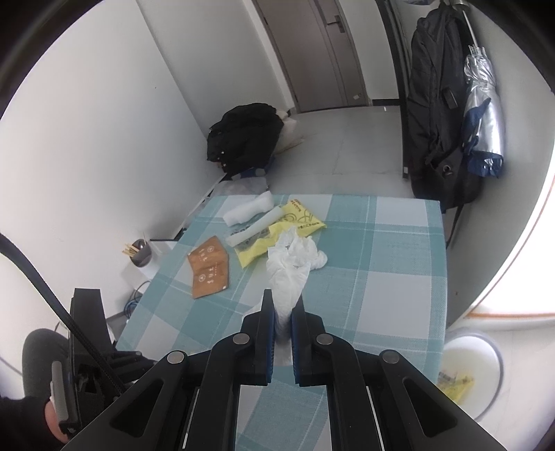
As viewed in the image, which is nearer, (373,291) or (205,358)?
(205,358)

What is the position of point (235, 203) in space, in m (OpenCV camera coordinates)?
(-0.092, -0.075, 0.407)

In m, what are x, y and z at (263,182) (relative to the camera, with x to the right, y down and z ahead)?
(-0.108, -0.320, 1.135)

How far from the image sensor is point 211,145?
42.34 inches

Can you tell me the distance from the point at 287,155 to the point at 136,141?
100.2cm

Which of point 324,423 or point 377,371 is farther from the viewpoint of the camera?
point 324,423

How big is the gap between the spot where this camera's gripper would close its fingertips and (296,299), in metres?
0.03

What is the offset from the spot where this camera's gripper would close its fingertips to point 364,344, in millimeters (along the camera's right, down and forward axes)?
(76, 61, 47)

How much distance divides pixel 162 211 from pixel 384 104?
7.414ft

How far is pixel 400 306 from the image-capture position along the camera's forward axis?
185mm

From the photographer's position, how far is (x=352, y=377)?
0.05 meters

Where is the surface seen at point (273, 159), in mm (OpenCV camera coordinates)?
(-70, -586, 1444)

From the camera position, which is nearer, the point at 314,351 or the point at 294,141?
the point at 314,351

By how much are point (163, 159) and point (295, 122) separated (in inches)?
35.32

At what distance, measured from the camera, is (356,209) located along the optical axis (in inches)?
11.46

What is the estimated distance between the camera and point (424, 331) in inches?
6.23

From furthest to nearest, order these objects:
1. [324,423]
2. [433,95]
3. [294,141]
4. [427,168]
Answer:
[294,141]
[427,168]
[433,95]
[324,423]

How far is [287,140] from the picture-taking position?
139.5cm

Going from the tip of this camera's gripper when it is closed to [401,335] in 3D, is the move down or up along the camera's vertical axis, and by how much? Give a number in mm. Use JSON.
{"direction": "down", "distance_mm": 53}

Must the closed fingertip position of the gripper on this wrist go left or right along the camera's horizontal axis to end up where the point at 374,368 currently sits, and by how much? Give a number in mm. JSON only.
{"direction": "right", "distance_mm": 31}

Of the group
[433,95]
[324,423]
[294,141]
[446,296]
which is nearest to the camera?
[324,423]

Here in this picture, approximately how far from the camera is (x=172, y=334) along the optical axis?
0.25 m

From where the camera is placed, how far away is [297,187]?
1132 mm

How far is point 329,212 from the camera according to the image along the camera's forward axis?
0.31 meters

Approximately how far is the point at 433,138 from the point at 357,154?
98.0 cm

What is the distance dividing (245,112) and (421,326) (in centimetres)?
122.8

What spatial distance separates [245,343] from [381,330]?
0.16m
